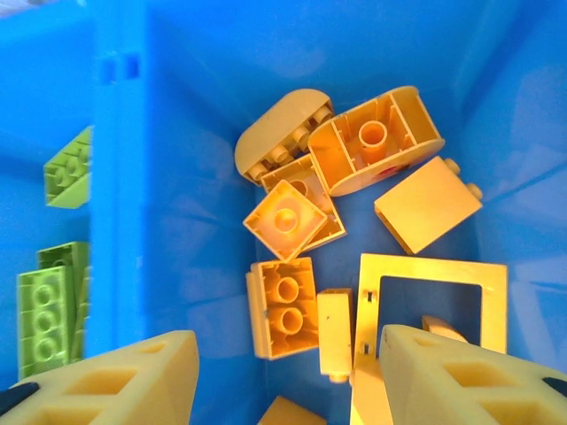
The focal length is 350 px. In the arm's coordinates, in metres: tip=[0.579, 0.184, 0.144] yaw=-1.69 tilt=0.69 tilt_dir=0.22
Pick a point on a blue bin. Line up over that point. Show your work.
Blue bin: at (170, 77)
Where the gripper would land: (331, 317)
Error right in the picture ≈ -0.051 m
Error up in the picture ≈ 0.099 m
Picture right, in the arm's axes = (cos(yaw), sin(yaw)) = (cos(-1.69), sin(-1.69)) = (-0.119, -0.993)
Picture up, in the arm's axes = (-sin(yaw), cos(yaw)) = (0.993, -0.119)
Move = error right × picture right + error up × picture up = -0.051 × (-0.119, -0.993) + 0.099 × (0.993, -0.119) = (0.104, 0.039) m
Target = tip + move = (0.579, 0.184) + (0.104, 0.039) = (0.683, 0.223) m
Distance to move = √(0.104² + 0.039²) = 0.111 m
Lined up before the move (within 0.02 m)? 0.111 ≥ 0.02, so no
